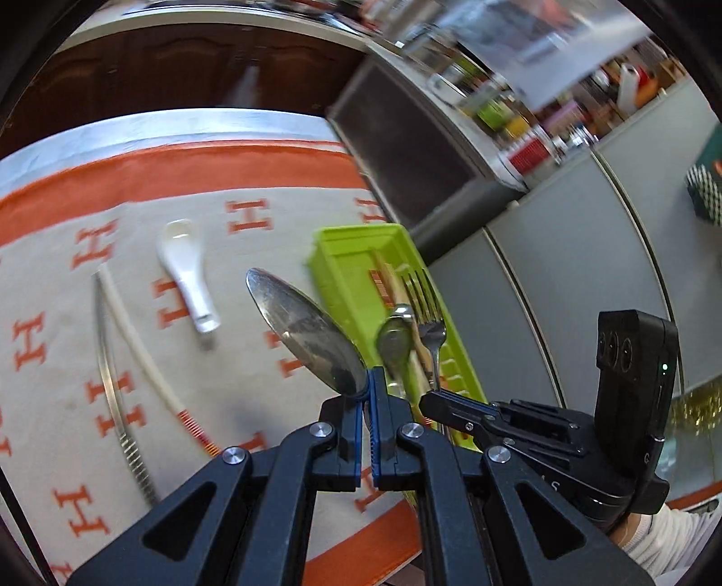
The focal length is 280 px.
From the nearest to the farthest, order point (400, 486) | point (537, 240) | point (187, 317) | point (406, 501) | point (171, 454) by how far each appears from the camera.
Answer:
point (400, 486), point (171, 454), point (187, 317), point (406, 501), point (537, 240)

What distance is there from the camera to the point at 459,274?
2.212 feet

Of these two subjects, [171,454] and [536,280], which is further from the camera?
[536,280]

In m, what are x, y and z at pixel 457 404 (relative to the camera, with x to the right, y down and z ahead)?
(0.062, 0.062, 0.160)

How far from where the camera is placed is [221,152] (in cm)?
28.1

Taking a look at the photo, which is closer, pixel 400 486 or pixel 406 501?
pixel 400 486

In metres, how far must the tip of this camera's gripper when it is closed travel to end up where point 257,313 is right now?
0.145

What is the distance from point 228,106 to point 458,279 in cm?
84.0

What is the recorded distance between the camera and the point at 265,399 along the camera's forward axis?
21.4 cm

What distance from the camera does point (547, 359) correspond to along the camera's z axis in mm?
538

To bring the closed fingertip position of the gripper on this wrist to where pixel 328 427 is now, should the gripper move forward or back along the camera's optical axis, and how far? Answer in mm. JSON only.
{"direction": "back", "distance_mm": 48}

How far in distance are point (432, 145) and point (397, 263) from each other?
0.470 m

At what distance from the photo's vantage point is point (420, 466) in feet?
0.220

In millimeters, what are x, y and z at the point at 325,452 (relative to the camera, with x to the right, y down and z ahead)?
(-10, 44, 76)

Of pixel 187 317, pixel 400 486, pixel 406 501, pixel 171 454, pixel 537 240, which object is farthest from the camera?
pixel 537 240

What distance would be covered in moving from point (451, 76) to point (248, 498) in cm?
100.0

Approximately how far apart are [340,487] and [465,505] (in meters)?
0.037

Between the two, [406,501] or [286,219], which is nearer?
[406,501]

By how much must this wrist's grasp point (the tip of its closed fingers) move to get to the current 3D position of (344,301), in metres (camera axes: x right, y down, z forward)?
(-0.012, -0.039, 0.111)

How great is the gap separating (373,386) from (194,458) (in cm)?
16.8

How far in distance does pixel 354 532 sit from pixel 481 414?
0.560 feet

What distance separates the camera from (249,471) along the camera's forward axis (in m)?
0.065

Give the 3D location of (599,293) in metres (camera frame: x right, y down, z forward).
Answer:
(0.501, -0.026, 0.421)

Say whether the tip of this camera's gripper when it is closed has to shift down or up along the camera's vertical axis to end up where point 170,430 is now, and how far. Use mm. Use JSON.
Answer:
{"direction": "down", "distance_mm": 61}

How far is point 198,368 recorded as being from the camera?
0.194 meters

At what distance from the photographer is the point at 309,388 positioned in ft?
0.780

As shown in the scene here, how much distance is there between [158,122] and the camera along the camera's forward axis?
0.248 m
